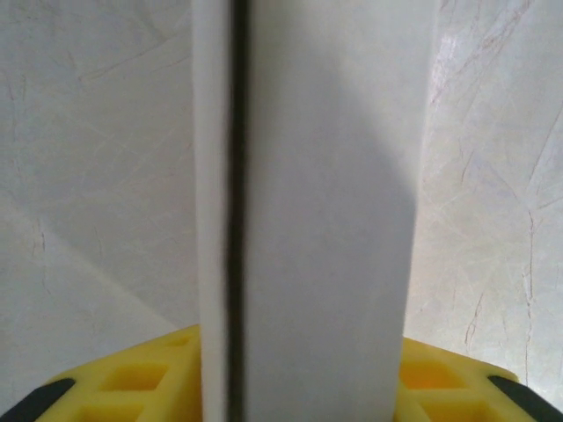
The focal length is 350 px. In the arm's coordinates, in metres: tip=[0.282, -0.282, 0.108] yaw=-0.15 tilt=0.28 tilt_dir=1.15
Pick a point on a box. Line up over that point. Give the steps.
Box: at (335, 176)
Going straight down, the gripper lands at: (264, 248)
Gap right in the picture ≈ 0.005 m
Gap up in the picture ≈ 0.047 m
Picture right, in the arm's axes = (cos(yaw), sin(yaw)) = (cos(-0.15), sin(-0.15)) = (0.989, -0.149)
Picture up, in the arm's axes = (-sin(yaw), cos(yaw)) = (0.149, 0.989)
Move = gap right × picture right + gap up × picture up = 0.005 × (0.989, -0.149) + 0.047 × (0.149, 0.989) = (0.012, 0.046) m
Goal = tip + move = (0.282, -0.282) + (0.012, 0.046) = (0.294, -0.236) m
Distance to move = √(0.012² + 0.046²) = 0.048 m
Lined up before the move (within 0.02 m)? 0.048 ≥ 0.02, so no
